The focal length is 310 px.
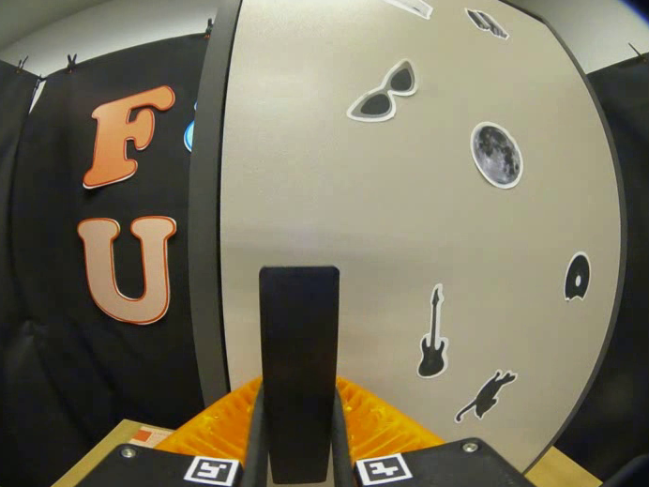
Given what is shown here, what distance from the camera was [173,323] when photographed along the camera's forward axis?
686 mm

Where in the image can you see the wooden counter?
[91, 465]

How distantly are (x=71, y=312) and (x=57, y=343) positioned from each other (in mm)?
149

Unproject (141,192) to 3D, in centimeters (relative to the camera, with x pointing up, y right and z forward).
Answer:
(15.3, -46.2, 67.2)

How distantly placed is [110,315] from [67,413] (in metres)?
0.505

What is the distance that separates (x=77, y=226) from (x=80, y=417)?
0.749 m

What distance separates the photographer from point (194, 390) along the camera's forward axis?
27.25 inches

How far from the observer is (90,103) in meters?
0.647

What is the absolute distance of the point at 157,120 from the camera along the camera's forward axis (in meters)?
0.672

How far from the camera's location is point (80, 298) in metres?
0.660

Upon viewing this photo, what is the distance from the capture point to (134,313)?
67.8cm

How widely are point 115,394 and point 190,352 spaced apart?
14.60 inches

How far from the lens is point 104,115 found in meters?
0.654

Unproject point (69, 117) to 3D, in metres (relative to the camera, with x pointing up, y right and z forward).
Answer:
(0.472, -0.786, 0.635)

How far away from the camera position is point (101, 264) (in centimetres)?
66.8
